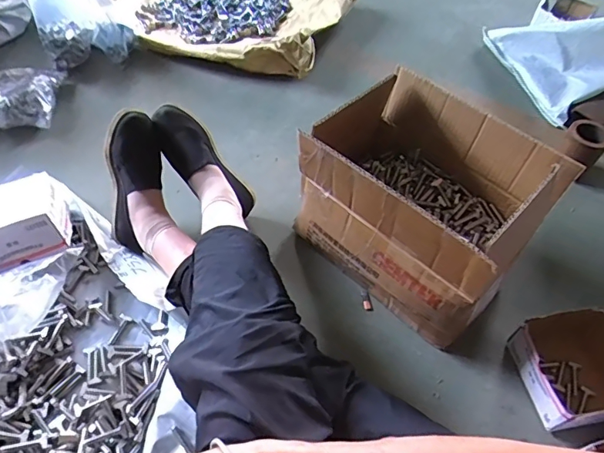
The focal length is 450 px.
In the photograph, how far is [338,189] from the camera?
2.237 feet

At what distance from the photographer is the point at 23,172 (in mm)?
957

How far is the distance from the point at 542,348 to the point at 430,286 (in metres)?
0.235

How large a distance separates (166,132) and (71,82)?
0.504 metres

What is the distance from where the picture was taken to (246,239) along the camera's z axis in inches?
26.13

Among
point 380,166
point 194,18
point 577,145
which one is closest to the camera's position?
point 380,166

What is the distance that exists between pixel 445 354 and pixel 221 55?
88.2 cm

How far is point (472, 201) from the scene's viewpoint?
77.7cm

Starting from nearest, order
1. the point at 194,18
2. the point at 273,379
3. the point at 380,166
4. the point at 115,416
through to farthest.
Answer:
the point at 273,379
the point at 115,416
the point at 380,166
the point at 194,18

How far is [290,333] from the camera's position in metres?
0.486

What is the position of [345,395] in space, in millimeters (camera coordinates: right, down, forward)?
(47, 182, 485)

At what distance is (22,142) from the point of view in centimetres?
101.2

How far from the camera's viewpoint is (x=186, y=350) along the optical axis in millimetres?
466

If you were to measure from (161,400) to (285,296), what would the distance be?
26.0cm

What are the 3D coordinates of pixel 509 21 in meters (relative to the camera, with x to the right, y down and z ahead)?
(0.557, -0.549, 1.207)

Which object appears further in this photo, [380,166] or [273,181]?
[273,181]

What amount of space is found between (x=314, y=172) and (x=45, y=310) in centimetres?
44.7

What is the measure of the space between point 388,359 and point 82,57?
40.69 inches

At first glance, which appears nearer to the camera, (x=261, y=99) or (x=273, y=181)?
(x=273, y=181)

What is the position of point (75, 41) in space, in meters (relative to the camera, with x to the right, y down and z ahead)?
(-0.560, -0.458, 1.111)

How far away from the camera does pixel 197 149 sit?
788 millimetres

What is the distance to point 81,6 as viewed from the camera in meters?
1.111

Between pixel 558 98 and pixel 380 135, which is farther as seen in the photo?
pixel 558 98
